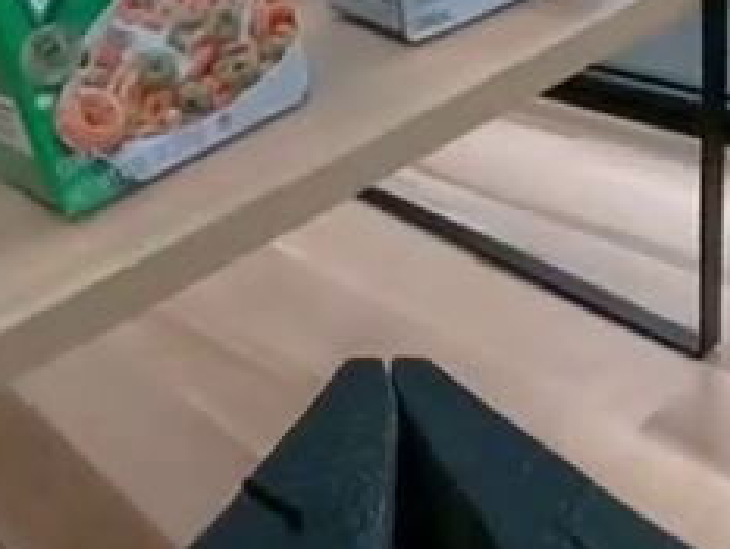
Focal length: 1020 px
front-most of point (458, 519), point (139, 381) - point (458, 519)
extra camera distance point (646, 280) compared to point (690, 494) - 9.4 cm
depth order point (289, 205) vs point (424, 324) - farther - point (424, 324)
point (108, 459) distance to camera - 37.6 cm
point (139, 381) to point (289, 205) dist - 20.5 cm
